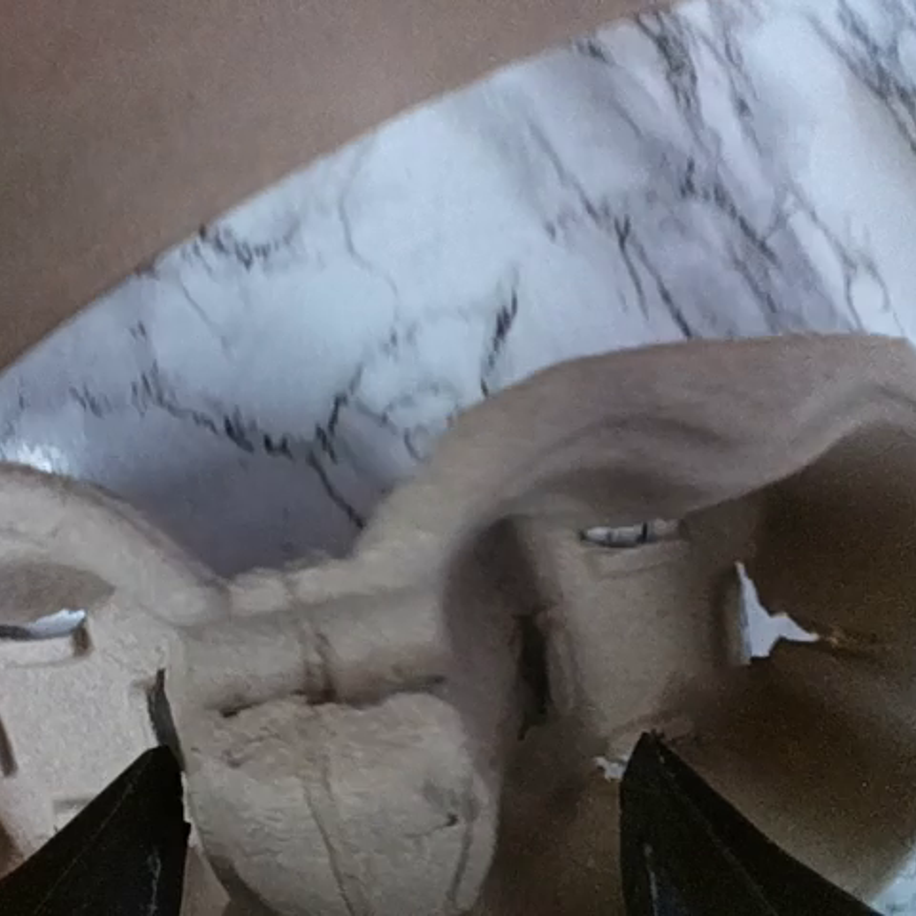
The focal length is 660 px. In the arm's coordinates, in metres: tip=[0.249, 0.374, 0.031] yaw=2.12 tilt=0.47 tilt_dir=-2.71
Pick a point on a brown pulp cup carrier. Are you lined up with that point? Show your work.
Brown pulp cup carrier: pixel (394, 714)
Going straight down, the gripper lands at: (404, 786)
Offset right in the picture ~ -0.003 m
Offset up in the picture ~ 0.023 m
Picture right, in the arm's axes = (cos(yaw), sin(yaw)) = (cos(2.12), sin(2.12)) = (-0.522, 0.853)
Picture up, in the arm's axes = (-sin(yaw), cos(yaw)) = (-0.853, -0.522)
Move = offset right * picture right + offset up * picture up = -0.003 * (-0.522, 0.853) + 0.023 * (-0.853, -0.522) = (-0.018, -0.015) m
Target = tip + move = (0.249, 0.374) + (-0.018, -0.015) = (0.231, 0.359) m
Length of the move = sqrt((-0.018)**2 + (-0.015)**2) = 0.023 m
Lined up (within 0.02 m)? 0.023 >= 0.02, so no
